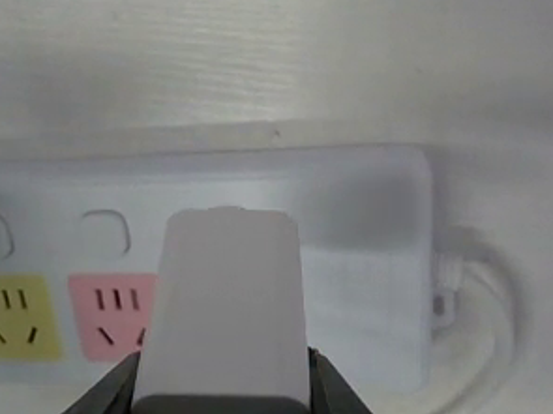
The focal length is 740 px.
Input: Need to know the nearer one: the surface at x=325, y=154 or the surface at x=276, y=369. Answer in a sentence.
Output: The closer one is the surface at x=276, y=369.
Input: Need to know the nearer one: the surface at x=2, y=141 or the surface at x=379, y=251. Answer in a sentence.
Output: The closer one is the surface at x=379, y=251.
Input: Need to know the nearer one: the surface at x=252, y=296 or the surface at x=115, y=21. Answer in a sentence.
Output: The closer one is the surface at x=252, y=296.
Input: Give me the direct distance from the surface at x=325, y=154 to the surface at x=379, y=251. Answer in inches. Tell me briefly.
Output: Around 1.5 in, point to point.
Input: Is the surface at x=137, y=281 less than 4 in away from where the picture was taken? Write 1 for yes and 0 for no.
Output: 0
